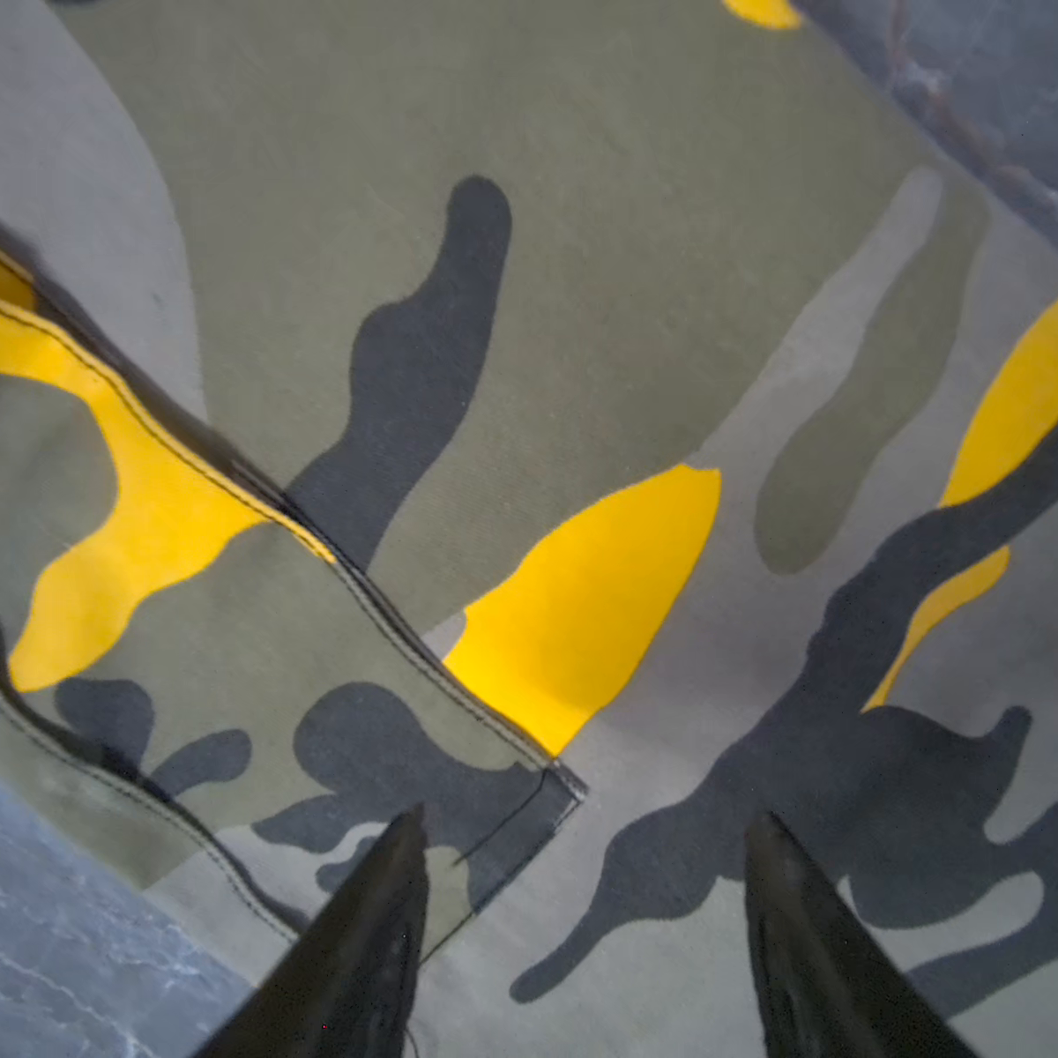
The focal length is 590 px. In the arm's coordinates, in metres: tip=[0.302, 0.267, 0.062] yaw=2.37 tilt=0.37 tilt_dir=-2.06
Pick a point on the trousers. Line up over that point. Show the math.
Trousers: at (553, 384)
Spot straight below the gripper: (595, 714)
Error right in the picture ≈ -0.009 m
Error up in the picture ≈ 0.071 m
Picture right, in the arm's axes = (cos(yaw), sin(yaw)) = (cos(2.37), sin(2.37)) = (-0.717, 0.697)
Picture up, in the arm's axes = (-sin(yaw), cos(yaw)) = (-0.697, -0.717)
Move = error right * picture right + error up * picture up = -0.009 * (-0.717, 0.697) + 0.071 * (-0.697, -0.717) = (-0.043, -0.057) m
New position = tip + move = (0.302, 0.267) + (-0.043, -0.057) = (0.259, 0.210) m
Distance to move = sqrt((-0.043)^2 + (-0.057)^2) = 0.071 m
Lined up before the move (within 0.02 m)? 0.071 >= 0.02, so no
